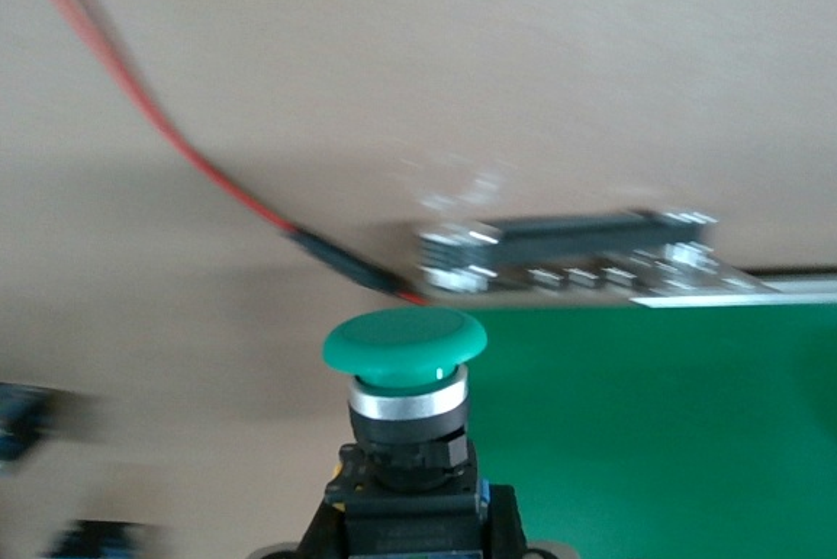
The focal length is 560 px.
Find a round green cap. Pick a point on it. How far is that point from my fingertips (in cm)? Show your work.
Where the fingertips would meet: at (422, 516), depth: about 16.4 cm
Round green cap: at (409, 349), depth: about 12.7 cm
Forward = object depth - fingertip depth = 12.7 - 16.4 = -3.7 cm
Right of the fingertips: about 0.0 cm
Down from the fingertips: about -5.2 cm
Total distance = sqrt(forward^2 + right^2 + down^2) = sqrt((-3.7)^2 + 0.0^2 + (-5.2)^2) = 6.4 cm
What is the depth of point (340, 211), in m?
0.26
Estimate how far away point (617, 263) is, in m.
0.23
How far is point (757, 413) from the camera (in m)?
0.23
